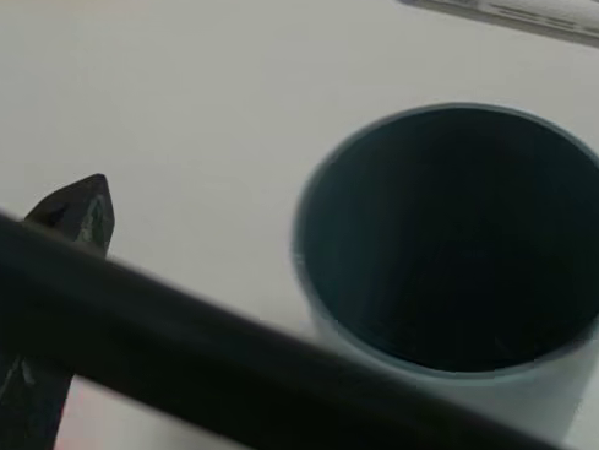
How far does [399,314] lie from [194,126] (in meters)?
0.145

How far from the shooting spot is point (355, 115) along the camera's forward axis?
1.078 ft

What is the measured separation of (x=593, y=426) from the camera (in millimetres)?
239

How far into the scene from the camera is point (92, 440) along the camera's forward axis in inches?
10.39

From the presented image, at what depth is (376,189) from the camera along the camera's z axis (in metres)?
0.195

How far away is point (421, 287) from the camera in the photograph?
229mm

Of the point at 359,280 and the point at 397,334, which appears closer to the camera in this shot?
the point at 359,280

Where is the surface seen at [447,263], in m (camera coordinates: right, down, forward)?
(0.042, 0.011, 0.222)

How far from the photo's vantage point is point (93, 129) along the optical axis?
348 mm

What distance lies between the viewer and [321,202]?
180 mm

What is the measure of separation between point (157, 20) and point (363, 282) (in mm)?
224

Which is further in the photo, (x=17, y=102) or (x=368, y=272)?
(x=17, y=102)

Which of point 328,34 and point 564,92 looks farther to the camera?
point 328,34

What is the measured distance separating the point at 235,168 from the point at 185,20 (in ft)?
0.326

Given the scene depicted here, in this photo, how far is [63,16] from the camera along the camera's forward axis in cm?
39.8

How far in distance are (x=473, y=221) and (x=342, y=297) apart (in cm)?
4.0

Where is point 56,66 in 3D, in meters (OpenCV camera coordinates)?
(-0.113, -0.074, 0.376)
